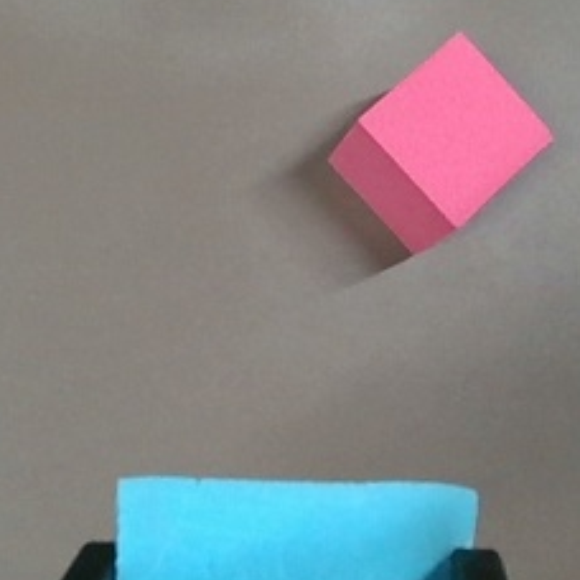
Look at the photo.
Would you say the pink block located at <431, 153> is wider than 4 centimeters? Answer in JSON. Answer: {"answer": true}
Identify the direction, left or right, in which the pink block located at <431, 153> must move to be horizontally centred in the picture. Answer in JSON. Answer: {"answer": "left"}
